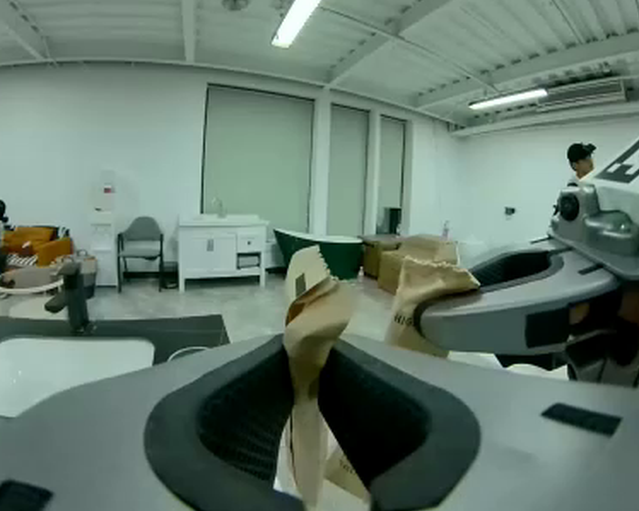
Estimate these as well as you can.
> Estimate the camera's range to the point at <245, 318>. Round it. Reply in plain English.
2.5 metres or so.
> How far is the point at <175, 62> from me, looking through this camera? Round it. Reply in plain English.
About 2.5 metres from the camera.
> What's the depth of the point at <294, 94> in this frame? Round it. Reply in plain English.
Maybe 3.5 metres.
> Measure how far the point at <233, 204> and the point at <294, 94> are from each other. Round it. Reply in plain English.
Best guess: 2.0 metres.
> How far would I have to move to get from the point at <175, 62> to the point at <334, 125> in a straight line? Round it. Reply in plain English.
2.6 metres
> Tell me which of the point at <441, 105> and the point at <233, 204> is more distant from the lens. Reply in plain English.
I think the point at <441, 105>.
